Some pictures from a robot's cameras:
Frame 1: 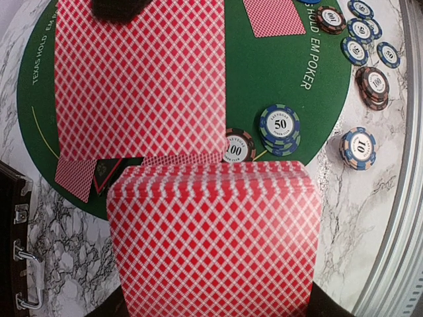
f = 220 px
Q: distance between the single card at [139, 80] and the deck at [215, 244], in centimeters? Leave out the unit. 5.5
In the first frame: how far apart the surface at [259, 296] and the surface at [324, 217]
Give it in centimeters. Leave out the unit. 18.0
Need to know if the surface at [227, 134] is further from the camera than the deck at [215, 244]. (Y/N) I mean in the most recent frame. Y.
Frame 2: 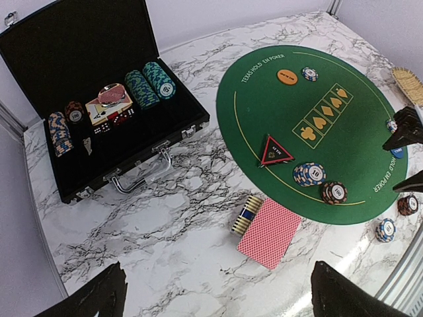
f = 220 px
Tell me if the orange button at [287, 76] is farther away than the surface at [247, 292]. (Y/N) Y.
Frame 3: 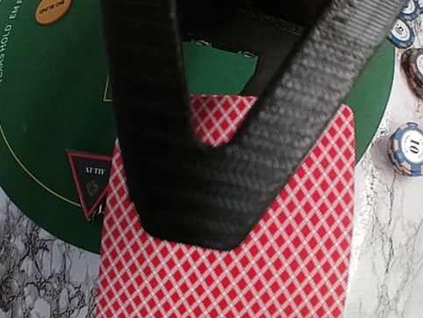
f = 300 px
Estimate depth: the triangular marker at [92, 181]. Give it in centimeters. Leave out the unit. 23.0
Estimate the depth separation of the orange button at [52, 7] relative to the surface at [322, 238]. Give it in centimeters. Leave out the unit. 21.7
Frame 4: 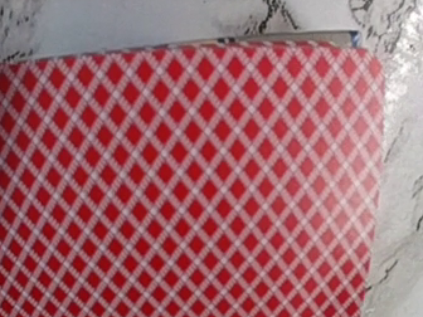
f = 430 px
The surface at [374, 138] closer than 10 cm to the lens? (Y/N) Y.
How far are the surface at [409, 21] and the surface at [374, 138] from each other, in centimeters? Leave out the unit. 4.9
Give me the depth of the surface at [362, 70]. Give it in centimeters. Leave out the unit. 5.5
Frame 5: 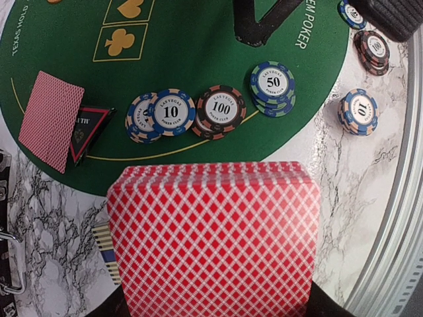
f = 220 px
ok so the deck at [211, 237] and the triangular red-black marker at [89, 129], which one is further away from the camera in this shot triangular red-black marker
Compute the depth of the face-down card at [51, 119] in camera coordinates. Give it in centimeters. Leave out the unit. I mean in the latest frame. 18.7
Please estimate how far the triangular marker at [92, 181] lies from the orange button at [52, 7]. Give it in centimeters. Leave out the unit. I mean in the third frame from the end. 21.9
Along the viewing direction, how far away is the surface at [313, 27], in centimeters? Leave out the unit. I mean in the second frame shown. 61.9
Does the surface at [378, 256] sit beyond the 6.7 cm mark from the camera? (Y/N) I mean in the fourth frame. Y.
